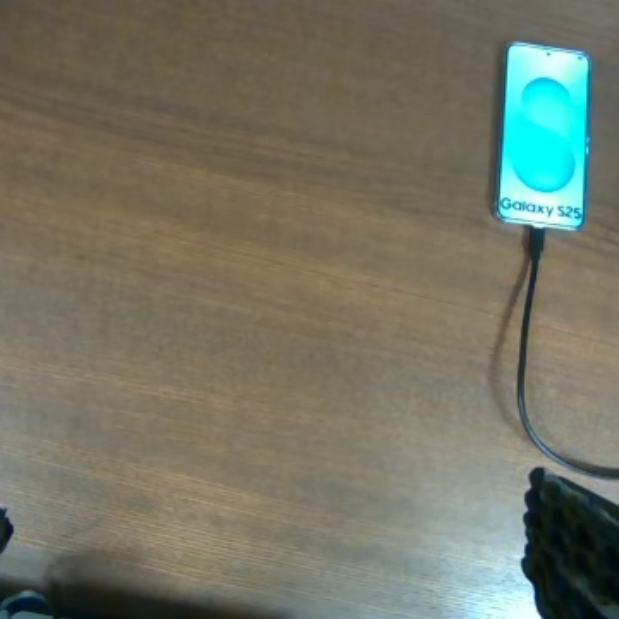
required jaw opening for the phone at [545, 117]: 7.0 cm
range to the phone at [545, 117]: 43.5 cm
